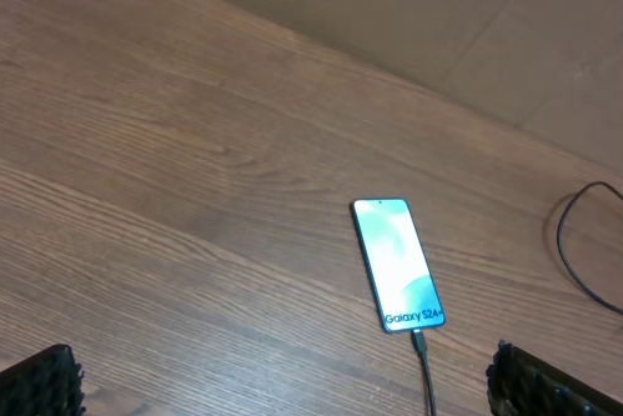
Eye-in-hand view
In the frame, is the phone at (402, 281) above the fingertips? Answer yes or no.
Yes
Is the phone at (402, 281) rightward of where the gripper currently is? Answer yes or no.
Yes
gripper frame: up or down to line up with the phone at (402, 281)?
down
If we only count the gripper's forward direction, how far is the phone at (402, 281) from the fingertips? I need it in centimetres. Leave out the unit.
30.6
